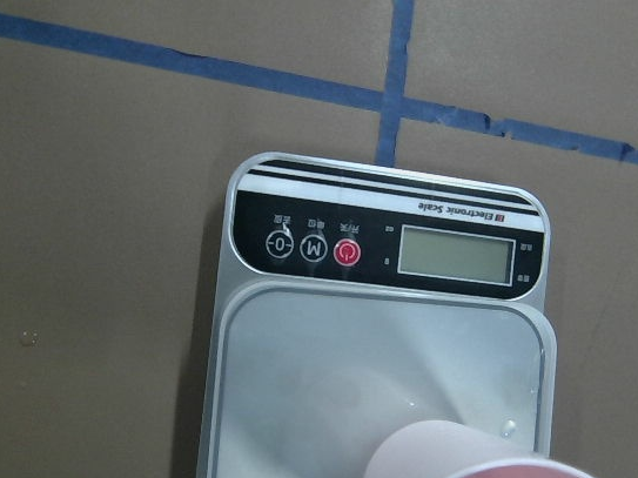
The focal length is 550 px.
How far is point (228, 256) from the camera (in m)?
0.227
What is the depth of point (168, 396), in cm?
24.1
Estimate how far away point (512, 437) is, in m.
0.239
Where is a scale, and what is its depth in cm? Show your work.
Pixel: (381, 293)
Edges: (211, 355), (551, 392)
Apparent span = sqrt((551 - 211)^2 + (392 - 355)^2) = 342 px
Real span: about 14.7 cm
Depth = focal length * real span / apparent span = 550 * 14.7 / 342 = 23.6 cm
